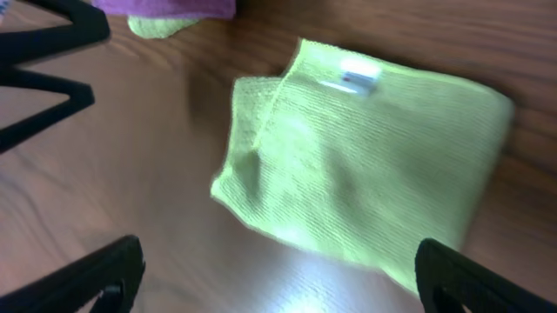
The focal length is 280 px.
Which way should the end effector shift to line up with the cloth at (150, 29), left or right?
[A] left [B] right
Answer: [A] left
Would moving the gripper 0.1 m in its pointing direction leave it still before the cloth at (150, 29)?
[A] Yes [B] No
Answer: [A] Yes
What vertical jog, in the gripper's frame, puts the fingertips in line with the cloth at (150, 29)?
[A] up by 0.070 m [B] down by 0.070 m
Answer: [A] up by 0.070 m
